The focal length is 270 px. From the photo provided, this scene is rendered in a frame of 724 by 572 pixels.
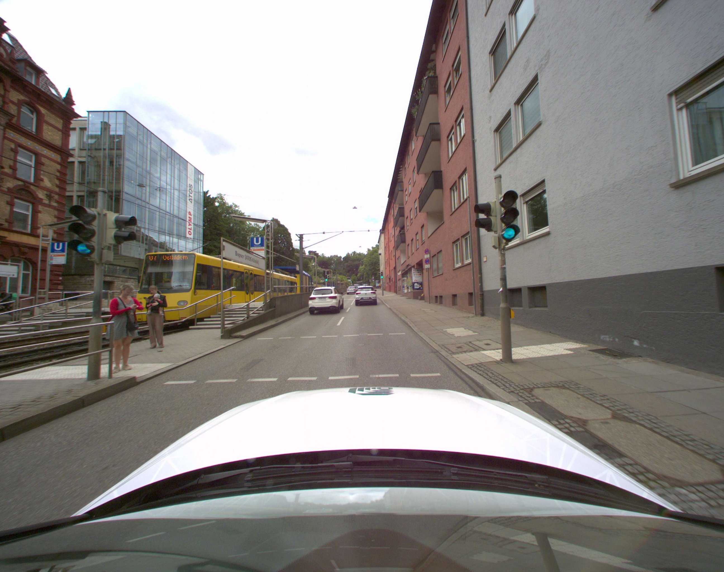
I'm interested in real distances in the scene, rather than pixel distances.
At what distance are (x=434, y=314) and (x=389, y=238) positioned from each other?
3340 cm

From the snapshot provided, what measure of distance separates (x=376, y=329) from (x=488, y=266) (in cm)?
463

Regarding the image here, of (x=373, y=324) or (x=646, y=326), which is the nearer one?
(x=646, y=326)

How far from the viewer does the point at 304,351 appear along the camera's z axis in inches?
263

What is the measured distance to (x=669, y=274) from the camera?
401 centimetres

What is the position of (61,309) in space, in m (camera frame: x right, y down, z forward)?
(-16.10, 1.31, 14.28)

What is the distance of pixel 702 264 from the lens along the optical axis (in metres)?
3.63

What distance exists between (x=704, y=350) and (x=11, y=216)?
3295 cm

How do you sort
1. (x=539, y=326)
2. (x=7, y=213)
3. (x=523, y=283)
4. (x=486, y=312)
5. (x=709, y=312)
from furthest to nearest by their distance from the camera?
(x=7, y=213), (x=486, y=312), (x=523, y=283), (x=539, y=326), (x=709, y=312)

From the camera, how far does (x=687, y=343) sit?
3812 mm

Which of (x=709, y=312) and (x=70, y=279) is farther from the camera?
(x=70, y=279)

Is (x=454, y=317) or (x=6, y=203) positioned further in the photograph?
(x=6, y=203)

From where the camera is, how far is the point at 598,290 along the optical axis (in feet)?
17.2

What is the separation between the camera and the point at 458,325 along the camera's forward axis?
9127 millimetres

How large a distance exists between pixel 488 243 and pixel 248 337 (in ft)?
29.2

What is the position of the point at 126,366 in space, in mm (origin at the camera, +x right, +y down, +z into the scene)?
(-4688, 1589, 5287)

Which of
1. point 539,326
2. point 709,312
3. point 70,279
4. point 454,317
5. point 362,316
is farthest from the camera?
point 70,279

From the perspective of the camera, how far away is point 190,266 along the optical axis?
12378 millimetres

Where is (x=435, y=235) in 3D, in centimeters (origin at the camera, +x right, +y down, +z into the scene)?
(424, -303, 1682)

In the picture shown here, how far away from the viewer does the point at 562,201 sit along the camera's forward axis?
6114 mm

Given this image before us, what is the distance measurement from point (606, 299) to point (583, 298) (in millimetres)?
523

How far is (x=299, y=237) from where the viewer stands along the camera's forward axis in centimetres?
2032

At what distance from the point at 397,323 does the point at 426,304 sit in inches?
294
